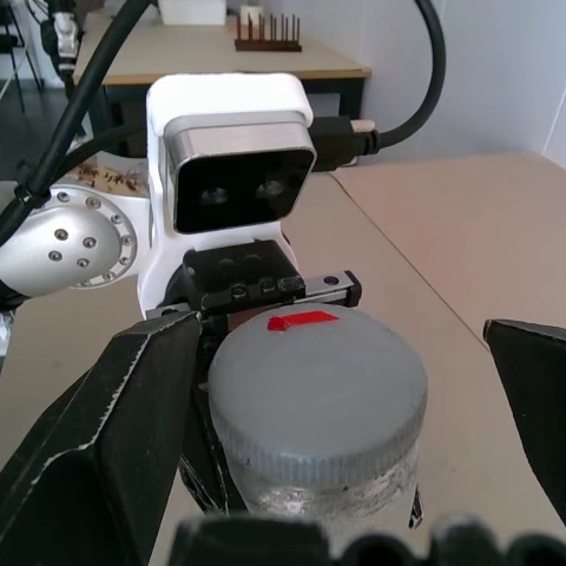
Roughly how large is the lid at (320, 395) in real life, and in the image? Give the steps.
Real size ≈ 4.3 cm
Opposite edges: (210, 395), (426, 395)
Apparent size = 426 - 210 = 216 px
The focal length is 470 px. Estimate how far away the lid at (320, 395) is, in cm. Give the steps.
Depth = focal length · real size / apparent size = 470 · 4.3 / 216 = 9.4 cm
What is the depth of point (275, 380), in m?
0.097
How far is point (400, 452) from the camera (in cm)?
8.8
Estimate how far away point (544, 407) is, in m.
0.082
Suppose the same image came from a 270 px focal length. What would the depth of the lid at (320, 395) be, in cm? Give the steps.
Depth = focal length · real size / apparent size = 270 · 4.3 / 216 = 5.4 cm
